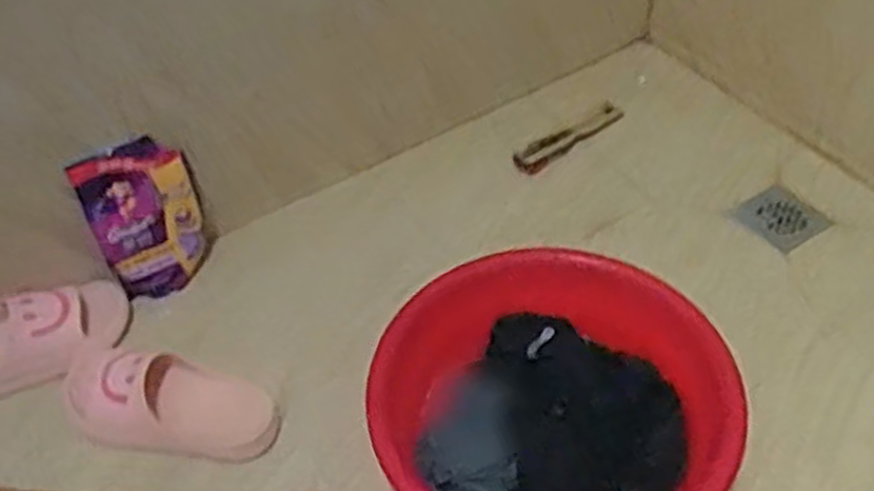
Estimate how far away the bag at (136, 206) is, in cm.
107.4
